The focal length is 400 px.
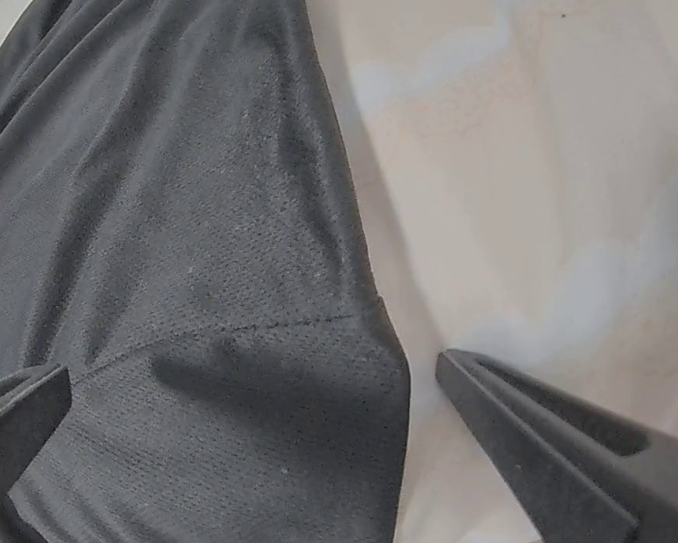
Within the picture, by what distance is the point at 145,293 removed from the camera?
117mm

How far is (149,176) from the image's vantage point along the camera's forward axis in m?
0.132

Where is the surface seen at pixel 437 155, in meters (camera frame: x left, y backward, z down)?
(-0.025, -0.099, -0.028)

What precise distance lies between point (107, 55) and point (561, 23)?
21.8cm

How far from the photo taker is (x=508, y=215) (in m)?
0.090

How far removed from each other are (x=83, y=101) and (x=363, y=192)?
0.169 meters

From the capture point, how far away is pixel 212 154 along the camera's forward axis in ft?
0.400

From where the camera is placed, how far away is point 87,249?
133 mm

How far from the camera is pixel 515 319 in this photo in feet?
0.280

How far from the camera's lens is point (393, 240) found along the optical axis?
3.86 inches

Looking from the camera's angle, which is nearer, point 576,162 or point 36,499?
point 576,162

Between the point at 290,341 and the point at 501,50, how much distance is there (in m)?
0.093

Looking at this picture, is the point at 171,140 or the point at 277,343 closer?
the point at 277,343

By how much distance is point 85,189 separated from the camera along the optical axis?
14.2 cm

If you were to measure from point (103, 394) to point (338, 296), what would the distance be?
78mm

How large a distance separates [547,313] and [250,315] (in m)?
0.068

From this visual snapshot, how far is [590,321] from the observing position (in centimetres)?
8.0

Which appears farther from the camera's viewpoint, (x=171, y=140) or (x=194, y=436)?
(x=171, y=140)

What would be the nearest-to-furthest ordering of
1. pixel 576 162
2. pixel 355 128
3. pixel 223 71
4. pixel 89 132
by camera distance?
pixel 576 162 → pixel 355 128 → pixel 223 71 → pixel 89 132

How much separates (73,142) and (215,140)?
9.9cm

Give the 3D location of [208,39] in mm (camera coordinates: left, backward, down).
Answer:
(51, -141, -95)

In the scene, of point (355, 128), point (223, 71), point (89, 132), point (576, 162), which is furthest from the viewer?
point (89, 132)

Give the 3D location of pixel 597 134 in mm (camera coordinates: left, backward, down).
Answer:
(-61, -85, -28)
